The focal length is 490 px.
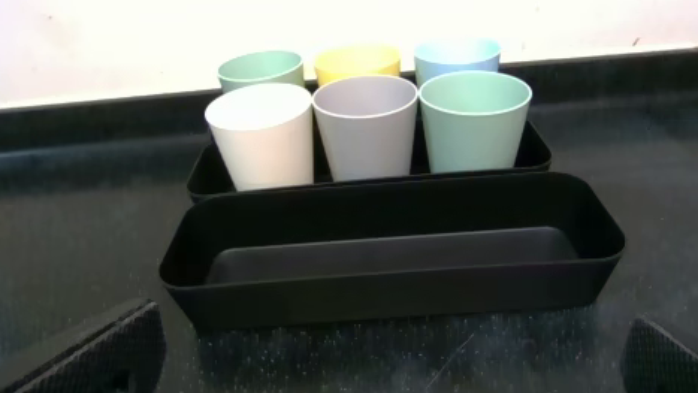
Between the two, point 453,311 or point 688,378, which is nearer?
point 688,378

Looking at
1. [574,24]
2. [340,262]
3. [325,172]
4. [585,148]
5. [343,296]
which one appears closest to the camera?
[343,296]

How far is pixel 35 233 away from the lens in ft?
1.297

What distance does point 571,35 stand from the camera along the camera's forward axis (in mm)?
461

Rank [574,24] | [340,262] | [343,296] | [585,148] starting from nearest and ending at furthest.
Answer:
[343,296] < [340,262] < [585,148] < [574,24]

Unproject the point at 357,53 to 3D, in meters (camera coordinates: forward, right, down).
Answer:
(0.438, 0.009, -0.130)

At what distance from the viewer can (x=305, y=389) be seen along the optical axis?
255mm

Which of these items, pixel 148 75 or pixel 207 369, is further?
pixel 148 75

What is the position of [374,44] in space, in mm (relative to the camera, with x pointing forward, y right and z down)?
(439, 24, -139)

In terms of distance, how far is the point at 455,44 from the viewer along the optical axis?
43.2 centimetres

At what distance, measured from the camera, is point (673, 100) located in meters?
0.479

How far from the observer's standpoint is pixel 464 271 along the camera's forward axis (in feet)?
0.846

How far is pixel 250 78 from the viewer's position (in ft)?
1.443

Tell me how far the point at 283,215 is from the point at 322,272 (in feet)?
0.158

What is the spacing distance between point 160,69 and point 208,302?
294 millimetres

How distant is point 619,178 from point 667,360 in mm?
341

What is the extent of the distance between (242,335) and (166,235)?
129 millimetres

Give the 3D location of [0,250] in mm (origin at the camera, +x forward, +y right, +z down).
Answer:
(383, -269, 42)

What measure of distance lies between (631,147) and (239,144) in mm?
334

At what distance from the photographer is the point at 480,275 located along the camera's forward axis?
26.0cm

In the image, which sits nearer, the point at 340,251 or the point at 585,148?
the point at 340,251

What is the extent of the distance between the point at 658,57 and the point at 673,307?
30.4cm

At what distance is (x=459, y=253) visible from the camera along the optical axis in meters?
0.323
